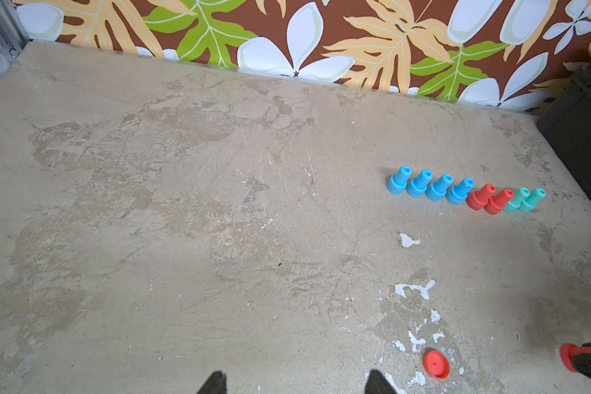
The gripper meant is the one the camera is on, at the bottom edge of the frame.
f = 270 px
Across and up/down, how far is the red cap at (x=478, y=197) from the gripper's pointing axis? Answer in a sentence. Move the gripper 28.0 centimetres right and 5.2 centimetres down.
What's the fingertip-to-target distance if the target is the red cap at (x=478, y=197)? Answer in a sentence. It measures 43.8 centimetres.
